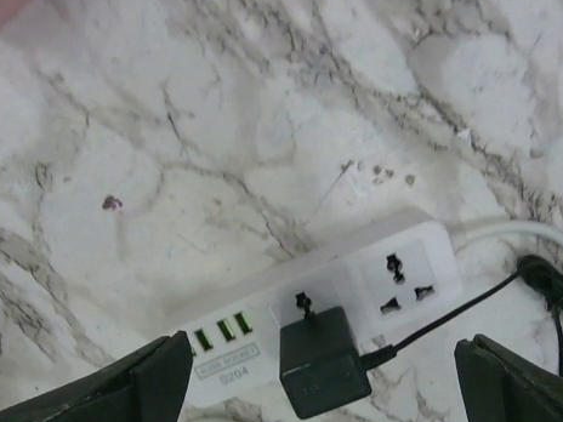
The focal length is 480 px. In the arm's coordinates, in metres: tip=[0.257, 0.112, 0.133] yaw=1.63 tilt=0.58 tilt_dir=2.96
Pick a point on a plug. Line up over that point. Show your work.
Plug: at (322, 370)
Where the gripper would land: (303, 266)
Gap right in the image ~ 0.003 m
Gap up in the image ~ -0.032 m
Image right, in the arm's axes = (cos(yaw), sin(yaw)) = (cos(1.63), sin(1.63)) = (-0.059, 0.998)
Image up, in the arm's axes = (-sin(yaw), cos(yaw)) = (-0.998, -0.059)
Move = gap right * image right + gap up * image up = 0.003 * (-0.059, 0.998) + (-0.032) * (-0.998, -0.059) = (0.032, 0.005) m
Goal = tip + move = (0.257, 0.112) + (0.032, 0.005) = (0.289, 0.117) m
Distance to move = sqrt(0.032**2 + 0.005**2) = 0.032 m
Lined up before the move (within 0.02 m)? 0.032 >= 0.02, so no
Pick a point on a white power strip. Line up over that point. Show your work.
White power strip: at (390, 273)
Where the gripper would land: (303, 266)
Gap right in the image ~ 0.044 m
Gap up in the image ~ -0.006 m
Image right, in the arm's axes = (cos(yaw), sin(yaw)) = (cos(1.63), sin(1.63)) = (-0.059, 0.998)
Image up, in the arm's axes = (-sin(yaw), cos(yaw)) = (-0.998, -0.059)
Move = gap right * image right + gap up * image up = 0.044 * (-0.059, 0.998) + (-0.006) * (-0.998, -0.059) = (0.003, 0.044) m
Goal = tip + move = (0.257, 0.112) + (0.003, 0.044) = (0.260, 0.156) m
Distance to move = sqrt(0.003**2 + 0.044**2) = 0.044 m
Lined up before the move (within 0.02 m)? 0.044 >= 0.02, so no
